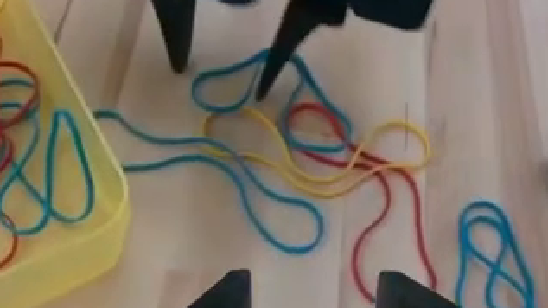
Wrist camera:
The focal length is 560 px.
Q: Distance of point (517, 115) from the lens? I need it in mm.
A: 350 mm
Q: How far off is point (365, 250) from whoever took this picture? I need it in mm.
A: 293 mm
Q: I'd like the distance from the camera to point (436, 14). I need it in mm.
A: 382 mm
